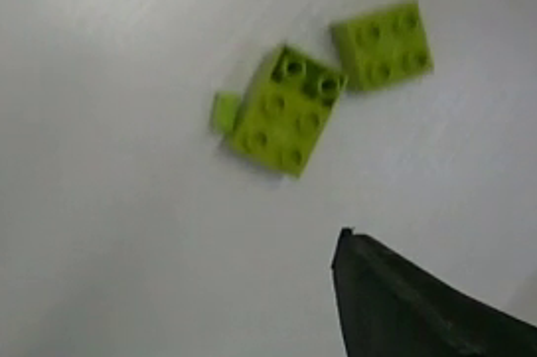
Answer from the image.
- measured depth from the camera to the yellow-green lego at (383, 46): 31.2cm
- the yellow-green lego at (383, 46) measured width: 3.5cm
